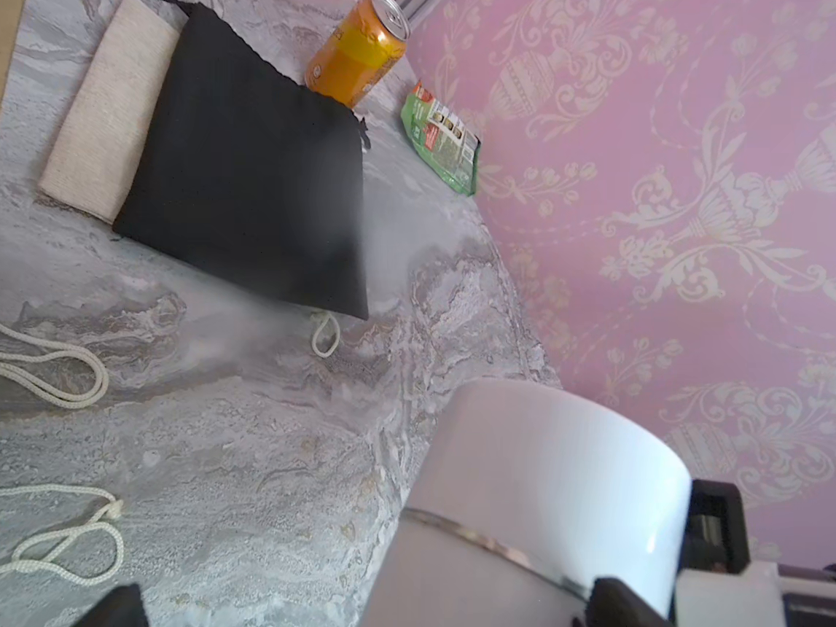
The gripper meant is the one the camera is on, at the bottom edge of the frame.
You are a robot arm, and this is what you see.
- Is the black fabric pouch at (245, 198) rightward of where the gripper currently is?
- No
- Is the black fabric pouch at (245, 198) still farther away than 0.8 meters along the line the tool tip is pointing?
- No
